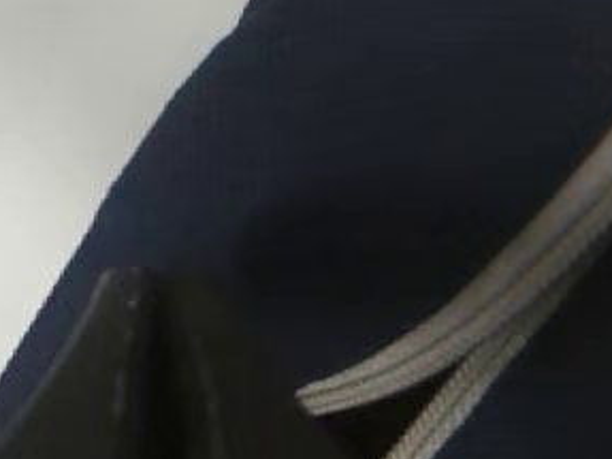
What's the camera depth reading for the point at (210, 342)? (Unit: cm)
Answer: 10.0 cm
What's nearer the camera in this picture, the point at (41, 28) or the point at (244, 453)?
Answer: the point at (244, 453)
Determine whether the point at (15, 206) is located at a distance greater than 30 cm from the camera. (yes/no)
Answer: yes
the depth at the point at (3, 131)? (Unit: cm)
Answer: 45.7 cm
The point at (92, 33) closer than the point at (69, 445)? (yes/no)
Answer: no
